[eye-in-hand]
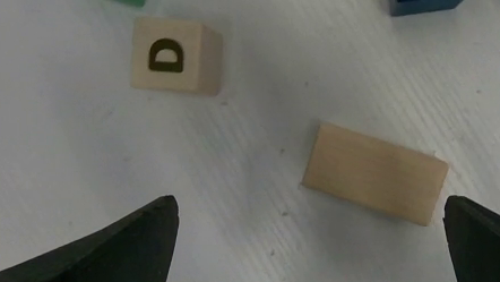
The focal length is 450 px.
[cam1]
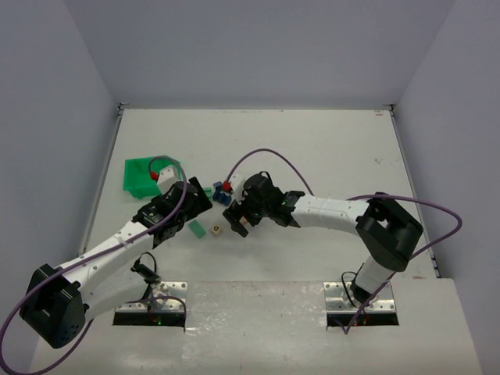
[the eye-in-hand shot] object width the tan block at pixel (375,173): 3.0 cm
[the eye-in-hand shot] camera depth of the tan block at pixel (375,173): 19.3 cm
